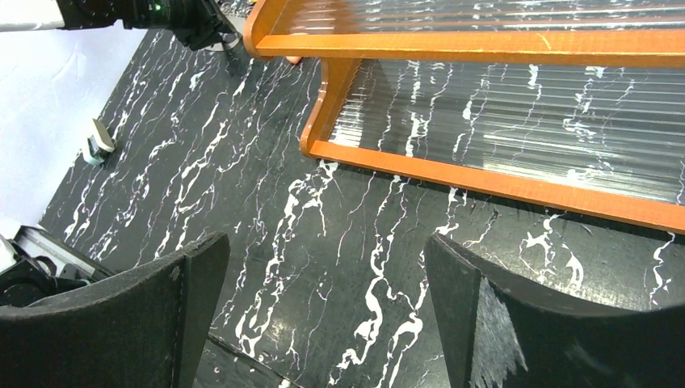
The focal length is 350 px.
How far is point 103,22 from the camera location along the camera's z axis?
0.410m

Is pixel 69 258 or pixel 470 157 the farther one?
pixel 69 258

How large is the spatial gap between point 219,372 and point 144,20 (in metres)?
0.453

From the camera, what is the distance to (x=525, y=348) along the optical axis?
2.74 inches

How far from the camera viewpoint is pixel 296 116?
49.8 cm

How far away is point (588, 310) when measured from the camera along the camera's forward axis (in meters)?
0.063

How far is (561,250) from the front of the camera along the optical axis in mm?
306

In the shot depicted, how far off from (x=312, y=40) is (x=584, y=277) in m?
0.307

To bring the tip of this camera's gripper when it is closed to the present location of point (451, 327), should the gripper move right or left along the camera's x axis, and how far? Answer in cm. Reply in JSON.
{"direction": "right", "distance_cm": 4.3}

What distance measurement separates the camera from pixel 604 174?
312mm

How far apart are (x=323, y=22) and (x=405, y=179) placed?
18.1cm

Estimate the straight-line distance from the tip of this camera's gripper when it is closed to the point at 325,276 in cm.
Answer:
25.3

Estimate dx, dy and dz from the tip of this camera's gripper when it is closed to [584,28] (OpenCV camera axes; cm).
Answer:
(15.2, -11.8, 5.7)

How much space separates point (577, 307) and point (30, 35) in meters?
0.910

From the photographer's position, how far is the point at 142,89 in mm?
707

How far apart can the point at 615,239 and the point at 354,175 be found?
0.855ft

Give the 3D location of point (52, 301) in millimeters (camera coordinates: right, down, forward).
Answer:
(-63, 23, 75)

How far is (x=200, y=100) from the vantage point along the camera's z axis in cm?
60.8

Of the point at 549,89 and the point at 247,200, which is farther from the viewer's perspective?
the point at 247,200

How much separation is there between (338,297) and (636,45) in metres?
0.313

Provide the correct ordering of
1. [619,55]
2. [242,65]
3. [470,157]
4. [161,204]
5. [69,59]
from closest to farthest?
[619,55], [470,157], [161,204], [242,65], [69,59]

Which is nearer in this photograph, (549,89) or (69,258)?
(549,89)

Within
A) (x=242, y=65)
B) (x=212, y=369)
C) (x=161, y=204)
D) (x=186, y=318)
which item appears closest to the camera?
(x=186, y=318)

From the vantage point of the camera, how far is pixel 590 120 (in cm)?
33.3

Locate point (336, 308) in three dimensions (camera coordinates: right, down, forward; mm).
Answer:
(-7, 118, 373)

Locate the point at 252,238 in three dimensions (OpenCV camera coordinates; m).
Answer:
(-0.118, 0.052, 0.454)

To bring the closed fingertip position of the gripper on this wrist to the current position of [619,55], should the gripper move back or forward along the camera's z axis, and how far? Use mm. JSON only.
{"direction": "forward", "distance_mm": 42}
